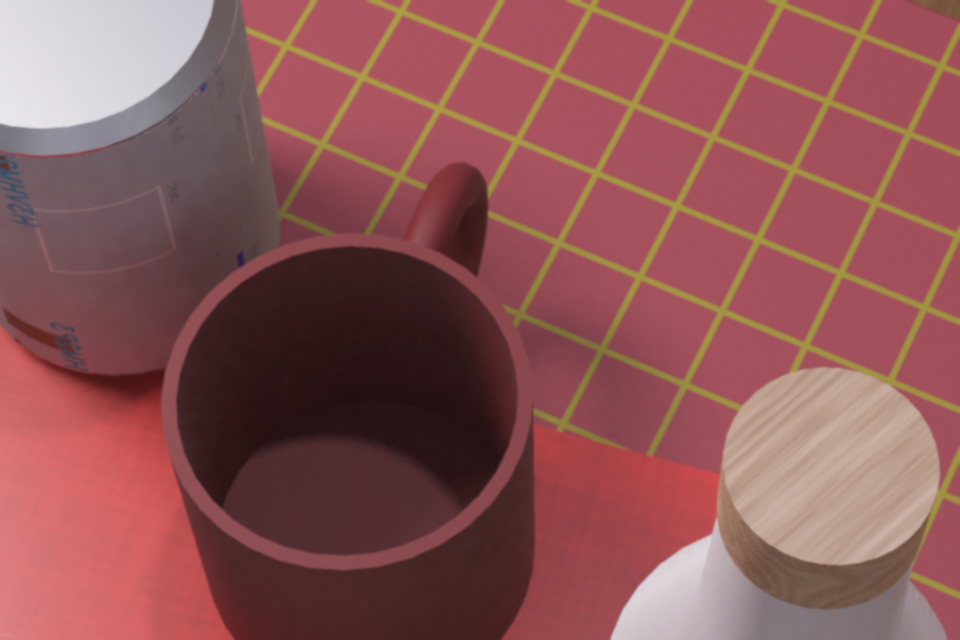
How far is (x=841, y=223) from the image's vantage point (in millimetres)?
664

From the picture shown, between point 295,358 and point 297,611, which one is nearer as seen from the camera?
point 297,611

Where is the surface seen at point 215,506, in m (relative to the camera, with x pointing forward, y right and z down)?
(0.546, -0.053, 0.037)

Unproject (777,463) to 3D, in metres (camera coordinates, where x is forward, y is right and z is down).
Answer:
(0.383, 0.041, 0.020)

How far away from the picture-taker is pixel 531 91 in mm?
683

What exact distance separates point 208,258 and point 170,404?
0.065 metres

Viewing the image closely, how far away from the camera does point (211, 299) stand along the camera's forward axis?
0.567 meters

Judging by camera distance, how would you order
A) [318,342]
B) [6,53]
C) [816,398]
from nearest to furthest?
[816,398] → [6,53] → [318,342]

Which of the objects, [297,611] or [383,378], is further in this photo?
[383,378]

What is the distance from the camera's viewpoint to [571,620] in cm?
61.8

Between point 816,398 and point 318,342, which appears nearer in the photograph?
point 816,398

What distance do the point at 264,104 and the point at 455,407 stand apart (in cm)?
10.4

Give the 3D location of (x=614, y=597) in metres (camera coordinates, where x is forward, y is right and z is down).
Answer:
(0.621, 0.030, 0.063)

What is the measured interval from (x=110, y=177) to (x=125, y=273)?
0.134 ft

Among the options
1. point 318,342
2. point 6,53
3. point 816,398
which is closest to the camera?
point 816,398

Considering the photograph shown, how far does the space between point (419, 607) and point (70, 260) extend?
0.355ft

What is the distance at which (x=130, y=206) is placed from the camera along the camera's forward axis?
0.577 meters

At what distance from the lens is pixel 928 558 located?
62.4 cm

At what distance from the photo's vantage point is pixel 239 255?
62.6 centimetres

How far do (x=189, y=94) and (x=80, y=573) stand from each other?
12.8cm

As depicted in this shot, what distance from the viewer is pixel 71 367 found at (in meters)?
0.644

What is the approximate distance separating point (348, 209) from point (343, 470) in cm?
7.2

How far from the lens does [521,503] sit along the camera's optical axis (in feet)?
1.873
